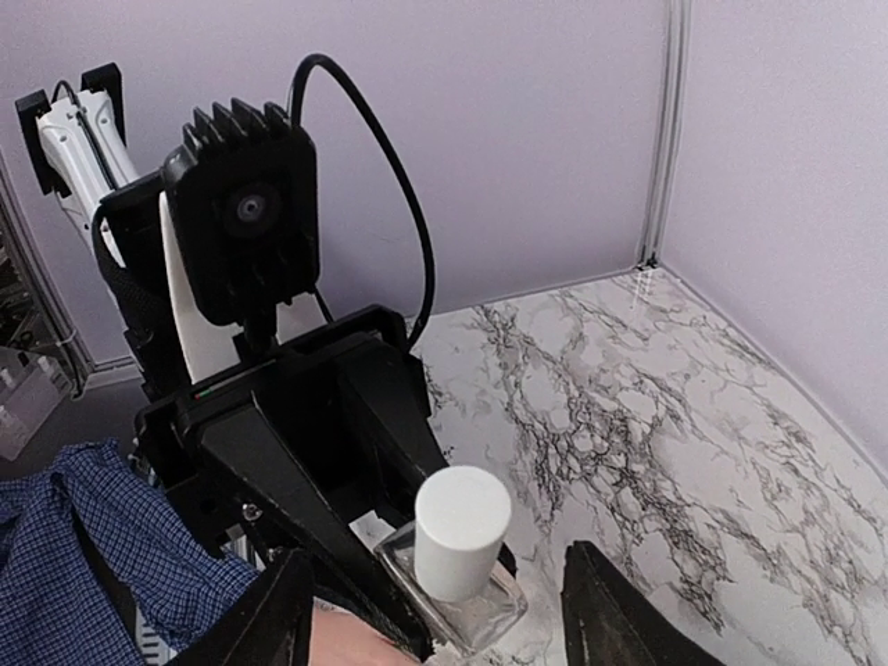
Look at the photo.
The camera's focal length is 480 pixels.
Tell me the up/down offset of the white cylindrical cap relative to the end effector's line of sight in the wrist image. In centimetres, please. 3.2 cm up.
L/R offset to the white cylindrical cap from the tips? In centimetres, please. 0.4 cm right.
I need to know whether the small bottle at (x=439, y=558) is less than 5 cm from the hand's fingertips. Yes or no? Yes.
